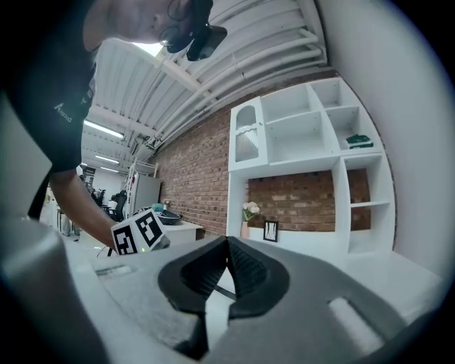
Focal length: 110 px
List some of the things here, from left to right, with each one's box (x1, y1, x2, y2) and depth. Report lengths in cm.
- white refrigerator: [130, 173, 161, 215]; 201.5 cm
- flower vase: [240, 222, 250, 239]; 84.9 cm
- black picture frame: [263, 220, 279, 242]; 77.3 cm

